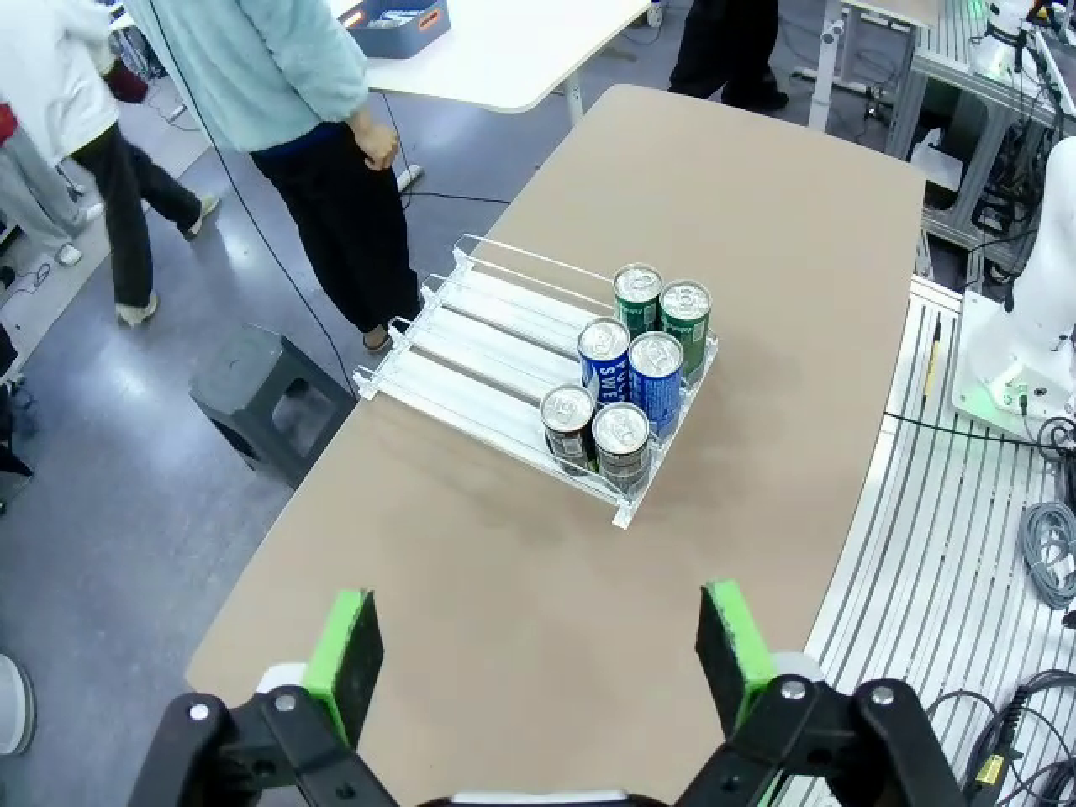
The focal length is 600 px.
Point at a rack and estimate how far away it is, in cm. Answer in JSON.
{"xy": [491, 340], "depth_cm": 76.4}
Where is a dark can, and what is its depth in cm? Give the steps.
Location: (602, 340)
Edges: (582, 362), (627, 362)
Span in the image = 627 - 582 = 45 px
Physical span ≈ 4.3 cm
Depth = focal length * physical span / span in the image = 600 * 4.3 / 45 = 57.3 cm
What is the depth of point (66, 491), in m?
1.838
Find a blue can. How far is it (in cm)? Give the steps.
Location: (656, 353)
Edges: (631, 386), (680, 386)
Span in the image = 680 - 631 = 49 px
Physical span ≈ 4.7 cm
Depth = focal length * physical span / span in the image = 600 * 4.7 / 49 = 57.6 cm
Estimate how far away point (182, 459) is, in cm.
182.7
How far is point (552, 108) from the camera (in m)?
2.473
